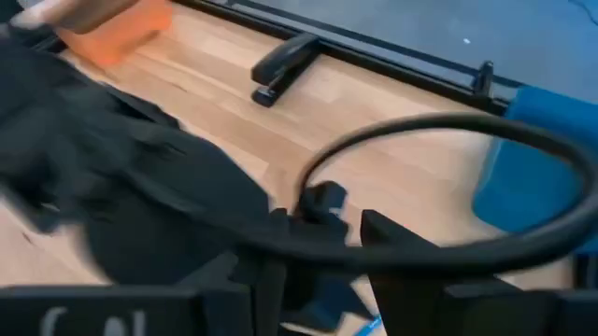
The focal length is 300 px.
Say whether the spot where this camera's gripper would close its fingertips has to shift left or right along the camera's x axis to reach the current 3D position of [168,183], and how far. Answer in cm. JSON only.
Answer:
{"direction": "left", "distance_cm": 6.0}

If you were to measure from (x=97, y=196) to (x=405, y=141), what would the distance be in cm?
39.2

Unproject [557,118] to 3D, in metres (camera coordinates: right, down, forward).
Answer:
(0.337, -0.063, 0.391)

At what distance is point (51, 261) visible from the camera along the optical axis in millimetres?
354

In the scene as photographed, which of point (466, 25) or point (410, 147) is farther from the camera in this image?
point (466, 25)

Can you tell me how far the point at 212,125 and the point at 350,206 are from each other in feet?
0.78

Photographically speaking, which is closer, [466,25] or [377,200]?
[377,200]

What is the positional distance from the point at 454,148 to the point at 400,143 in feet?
0.24

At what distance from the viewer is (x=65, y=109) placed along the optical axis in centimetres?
15.8

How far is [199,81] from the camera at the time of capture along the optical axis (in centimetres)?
51.0

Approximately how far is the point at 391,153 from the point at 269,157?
0.553 ft

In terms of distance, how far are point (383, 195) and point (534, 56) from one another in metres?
1.96

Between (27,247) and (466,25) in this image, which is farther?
(466,25)

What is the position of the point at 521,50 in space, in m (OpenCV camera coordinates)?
(1.308, -0.676, 1.759)

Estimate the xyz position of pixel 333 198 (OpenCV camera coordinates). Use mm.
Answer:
(27, 25, 237)

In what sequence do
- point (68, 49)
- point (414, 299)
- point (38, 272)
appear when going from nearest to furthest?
1. point (414, 299)
2. point (38, 272)
3. point (68, 49)

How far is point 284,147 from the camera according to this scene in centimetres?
43.0

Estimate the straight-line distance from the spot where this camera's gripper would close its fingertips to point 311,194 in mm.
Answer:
131

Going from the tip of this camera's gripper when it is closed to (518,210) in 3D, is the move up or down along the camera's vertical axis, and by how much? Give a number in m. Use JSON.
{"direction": "down", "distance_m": 0.028}

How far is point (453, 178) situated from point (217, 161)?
356mm

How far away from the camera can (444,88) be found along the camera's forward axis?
0.46 metres

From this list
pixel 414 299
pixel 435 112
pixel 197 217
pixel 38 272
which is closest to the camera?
pixel 414 299

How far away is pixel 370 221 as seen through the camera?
0.304ft

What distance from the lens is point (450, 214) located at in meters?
0.37

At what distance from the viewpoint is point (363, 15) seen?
2.03m

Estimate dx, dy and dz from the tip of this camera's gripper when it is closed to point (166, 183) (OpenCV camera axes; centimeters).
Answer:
(-6.0, -1.2, 0.5)

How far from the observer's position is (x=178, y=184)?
4.56 inches
